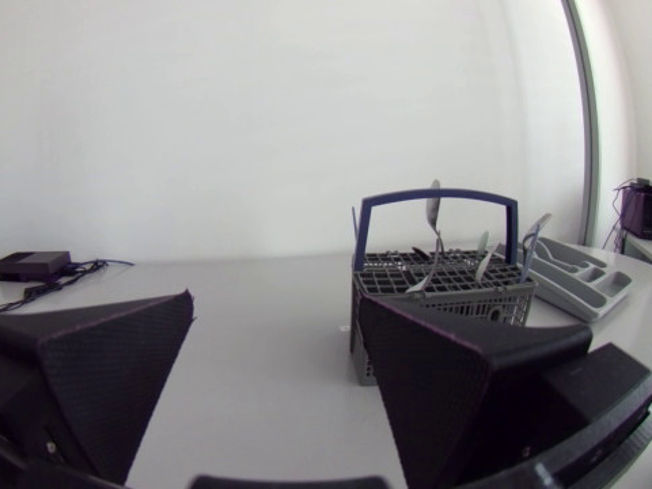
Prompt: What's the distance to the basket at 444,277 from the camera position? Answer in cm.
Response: around 32.9 centimetres

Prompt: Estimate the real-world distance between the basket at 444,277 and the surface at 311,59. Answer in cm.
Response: around 66.5 centimetres

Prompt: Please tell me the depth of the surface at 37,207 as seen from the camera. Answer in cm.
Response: around 61.3 centimetres

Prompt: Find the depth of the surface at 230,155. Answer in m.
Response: around 0.725 metres

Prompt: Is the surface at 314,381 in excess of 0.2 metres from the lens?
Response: yes

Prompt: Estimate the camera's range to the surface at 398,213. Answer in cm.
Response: around 87.2 centimetres

